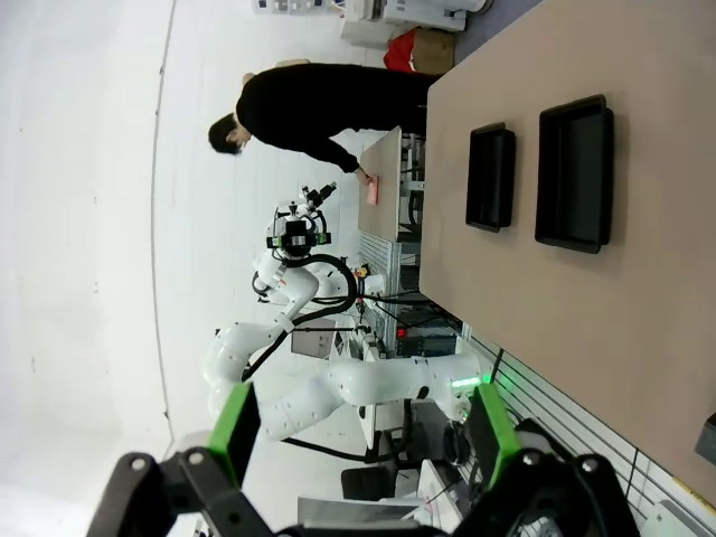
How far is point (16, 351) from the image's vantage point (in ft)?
9.642

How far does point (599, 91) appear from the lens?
1.340ft

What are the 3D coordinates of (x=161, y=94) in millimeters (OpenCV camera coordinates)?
(-1733, -1631, 2995)

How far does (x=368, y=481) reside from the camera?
9.254ft

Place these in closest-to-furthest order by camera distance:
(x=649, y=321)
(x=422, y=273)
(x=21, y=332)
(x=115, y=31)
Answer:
(x=649, y=321) → (x=422, y=273) → (x=115, y=31) → (x=21, y=332)

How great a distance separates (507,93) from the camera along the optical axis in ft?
2.096

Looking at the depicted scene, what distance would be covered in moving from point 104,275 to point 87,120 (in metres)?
1.433

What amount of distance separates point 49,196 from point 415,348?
340.6 cm

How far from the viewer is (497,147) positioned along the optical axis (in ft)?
2.245

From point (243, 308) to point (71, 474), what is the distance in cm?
231.9

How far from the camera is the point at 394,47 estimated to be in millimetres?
2993

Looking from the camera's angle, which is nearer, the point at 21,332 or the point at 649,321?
the point at 649,321

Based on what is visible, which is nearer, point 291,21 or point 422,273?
point 422,273

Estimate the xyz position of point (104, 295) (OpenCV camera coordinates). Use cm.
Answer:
(-227.8, 15.7, 311.3)

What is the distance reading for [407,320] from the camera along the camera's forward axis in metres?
2.441

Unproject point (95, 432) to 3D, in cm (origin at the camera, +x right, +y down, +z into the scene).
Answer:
(-265.6, 156.3, 324.2)

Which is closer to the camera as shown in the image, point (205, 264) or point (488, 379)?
point (488, 379)

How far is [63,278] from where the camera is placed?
117.60 inches

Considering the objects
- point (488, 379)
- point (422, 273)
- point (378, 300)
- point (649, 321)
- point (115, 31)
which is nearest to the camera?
point (649, 321)

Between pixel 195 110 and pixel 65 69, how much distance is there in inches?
58.16

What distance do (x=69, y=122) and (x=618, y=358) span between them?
4065mm

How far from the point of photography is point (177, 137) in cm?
309.9

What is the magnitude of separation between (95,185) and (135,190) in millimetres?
411
